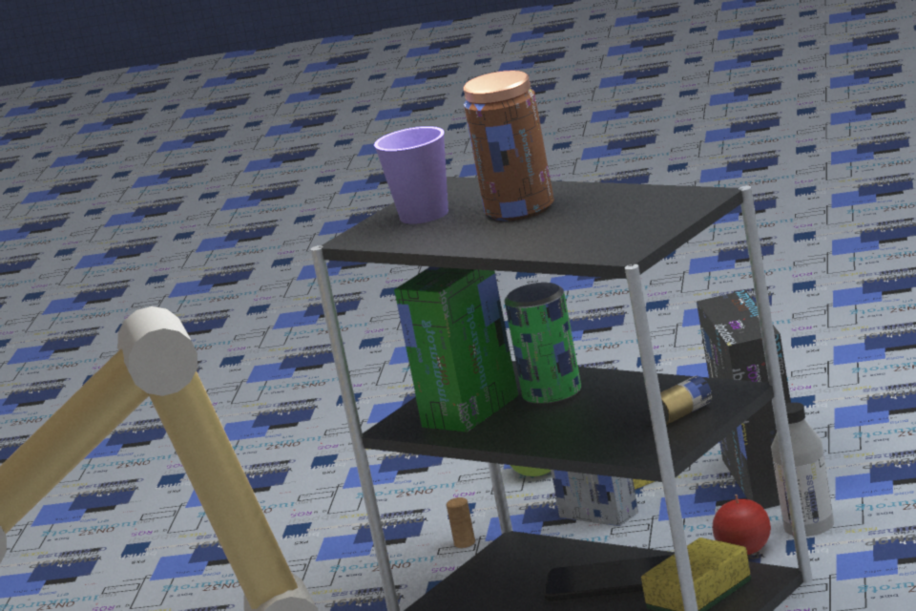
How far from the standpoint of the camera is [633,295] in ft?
9.183

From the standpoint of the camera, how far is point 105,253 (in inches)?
185.78

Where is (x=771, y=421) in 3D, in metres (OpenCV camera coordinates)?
(0.362, 0.134, 3.270)

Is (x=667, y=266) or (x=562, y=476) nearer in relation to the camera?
(x=562, y=476)

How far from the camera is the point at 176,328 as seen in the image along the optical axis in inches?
113.51

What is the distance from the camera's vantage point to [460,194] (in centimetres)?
312.1

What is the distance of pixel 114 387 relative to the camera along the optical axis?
2907 mm

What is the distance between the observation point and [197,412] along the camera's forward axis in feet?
9.582

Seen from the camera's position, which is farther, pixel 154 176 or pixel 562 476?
pixel 154 176

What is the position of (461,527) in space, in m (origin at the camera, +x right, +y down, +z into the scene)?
(0.004, 0.263, 3.346)

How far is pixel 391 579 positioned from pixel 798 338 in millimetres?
859

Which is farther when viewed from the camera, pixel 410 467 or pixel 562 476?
pixel 410 467

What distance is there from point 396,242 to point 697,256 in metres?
1.234

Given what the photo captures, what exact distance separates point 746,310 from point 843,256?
0.763m

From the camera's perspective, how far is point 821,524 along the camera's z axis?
126.46 inches

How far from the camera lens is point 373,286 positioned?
4307 millimetres

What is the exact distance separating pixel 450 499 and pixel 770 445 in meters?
0.385
